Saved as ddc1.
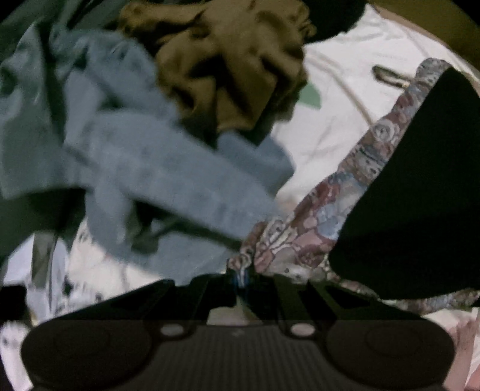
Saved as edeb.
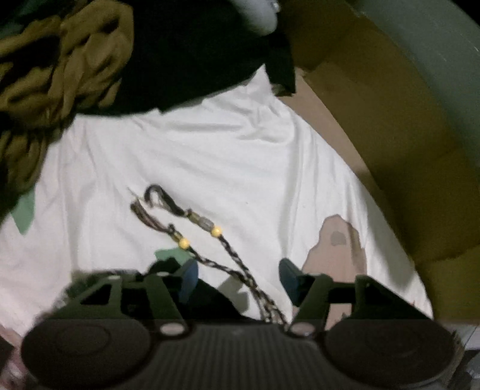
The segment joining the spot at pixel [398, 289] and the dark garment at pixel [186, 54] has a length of 0.499 m.
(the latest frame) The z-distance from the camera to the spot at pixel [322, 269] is 0.269 m.
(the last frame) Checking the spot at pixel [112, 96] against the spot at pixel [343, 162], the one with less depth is the spot at pixel [112, 96].
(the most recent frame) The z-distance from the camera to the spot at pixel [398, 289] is 0.329 m.
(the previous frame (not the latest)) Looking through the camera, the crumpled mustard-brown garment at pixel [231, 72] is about 0.172 m away.
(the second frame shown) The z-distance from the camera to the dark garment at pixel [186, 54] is 0.187 m.
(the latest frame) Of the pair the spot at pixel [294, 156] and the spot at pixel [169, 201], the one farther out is the spot at pixel [294, 156].
